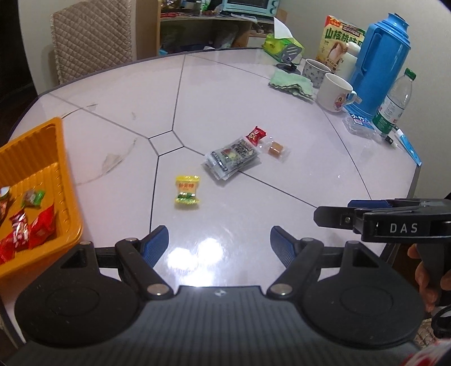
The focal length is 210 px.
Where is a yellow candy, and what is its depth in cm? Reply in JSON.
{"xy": [187, 191], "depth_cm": 26.5}
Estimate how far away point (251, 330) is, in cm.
4.3
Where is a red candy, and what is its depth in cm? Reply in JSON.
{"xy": [256, 135], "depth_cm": 34.6}
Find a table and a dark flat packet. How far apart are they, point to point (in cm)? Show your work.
Table: pixel (225, 93), depth ~ 45.4 cm
Dark flat packet: pixel (235, 155), depth ~ 30.2 cm
Gap across the image ~ 16.2 cm
Depth gap = 45.4 - 30.2 = 15.2 cm
Straight-line distance = sqrt(gap across the image**2 + depth gap**2) = sqrt(16.2**2 + 15.2**2) = 22.2 cm
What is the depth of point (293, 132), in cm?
40.2
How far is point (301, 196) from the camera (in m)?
0.306
